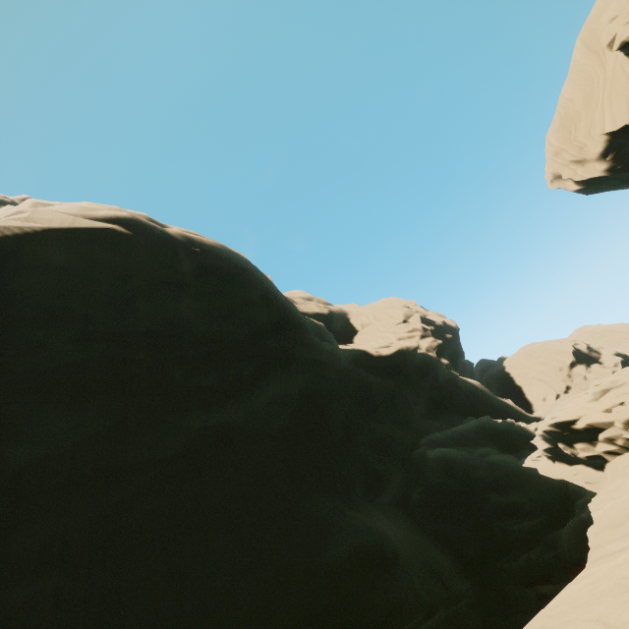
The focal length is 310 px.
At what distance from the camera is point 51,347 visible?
1545cm

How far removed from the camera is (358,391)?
30.8 metres

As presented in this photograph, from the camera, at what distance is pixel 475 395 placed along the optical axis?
43.3 meters

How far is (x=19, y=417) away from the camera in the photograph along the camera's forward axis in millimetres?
12539

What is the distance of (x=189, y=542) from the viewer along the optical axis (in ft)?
45.5

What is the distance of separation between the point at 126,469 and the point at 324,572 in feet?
34.5

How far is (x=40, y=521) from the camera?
38.3ft

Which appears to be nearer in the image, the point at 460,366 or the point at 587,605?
the point at 587,605

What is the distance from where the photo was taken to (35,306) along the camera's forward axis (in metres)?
16.7

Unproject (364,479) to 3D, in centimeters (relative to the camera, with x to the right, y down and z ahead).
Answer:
(361, 1199, 2291)

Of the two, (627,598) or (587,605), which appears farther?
(587,605)

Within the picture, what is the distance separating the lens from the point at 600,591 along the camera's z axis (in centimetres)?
458

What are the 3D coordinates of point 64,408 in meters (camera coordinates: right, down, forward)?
(-10.96, 4.11, 13.78)

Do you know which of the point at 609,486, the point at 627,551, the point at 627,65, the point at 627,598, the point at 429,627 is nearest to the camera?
the point at 627,598

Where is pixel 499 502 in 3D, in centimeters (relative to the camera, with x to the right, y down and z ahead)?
(1104, 1121, 1873)

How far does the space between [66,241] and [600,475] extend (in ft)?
98.5

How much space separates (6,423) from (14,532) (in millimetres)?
3901

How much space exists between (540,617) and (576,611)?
1.18 meters

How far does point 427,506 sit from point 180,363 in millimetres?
20082

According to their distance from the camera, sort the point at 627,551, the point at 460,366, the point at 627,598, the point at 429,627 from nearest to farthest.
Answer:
the point at 627,598 → the point at 627,551 → the point at 429,627 → the point at 460,366

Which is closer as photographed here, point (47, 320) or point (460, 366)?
point (47, 320)

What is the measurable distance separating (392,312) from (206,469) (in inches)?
1967

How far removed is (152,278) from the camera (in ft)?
73.6
